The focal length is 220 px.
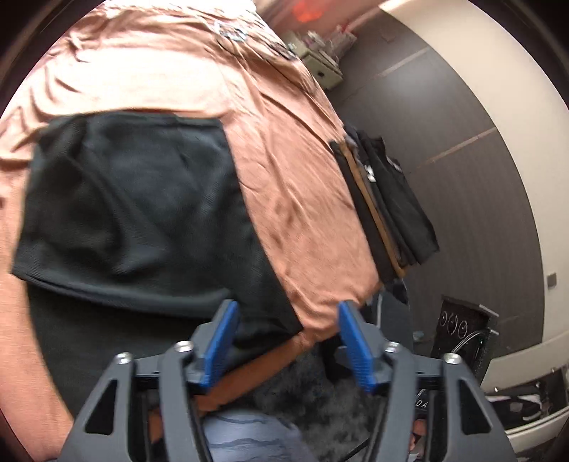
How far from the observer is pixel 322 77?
121.2 centimetres

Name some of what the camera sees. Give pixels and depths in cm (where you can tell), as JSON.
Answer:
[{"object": "brown bedspread", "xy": [298, 198], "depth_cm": 33.2}, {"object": "black mesh garment", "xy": [135, 198]}]

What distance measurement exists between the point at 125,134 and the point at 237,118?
0.192m

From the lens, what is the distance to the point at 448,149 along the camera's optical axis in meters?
0.966

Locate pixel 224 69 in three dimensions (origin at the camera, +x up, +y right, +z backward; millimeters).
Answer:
(383, -137, -344)

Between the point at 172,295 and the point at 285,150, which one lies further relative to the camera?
the point at 285,150

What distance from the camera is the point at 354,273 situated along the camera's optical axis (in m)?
0.369

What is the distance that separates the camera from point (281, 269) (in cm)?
26.3

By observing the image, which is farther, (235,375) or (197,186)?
(197,186)

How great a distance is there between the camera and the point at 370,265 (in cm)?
42.0

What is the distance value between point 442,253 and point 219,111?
143.2cm

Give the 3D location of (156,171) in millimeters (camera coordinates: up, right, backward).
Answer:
(77, -137, -190)

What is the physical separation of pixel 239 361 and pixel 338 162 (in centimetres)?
45.2

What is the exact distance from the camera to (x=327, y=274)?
0.320 metres

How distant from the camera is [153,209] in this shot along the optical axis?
0.588 ft

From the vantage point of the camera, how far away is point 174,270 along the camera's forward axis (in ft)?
0.585

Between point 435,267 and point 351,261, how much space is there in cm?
119.1

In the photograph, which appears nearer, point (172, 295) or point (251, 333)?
point (172, 295)
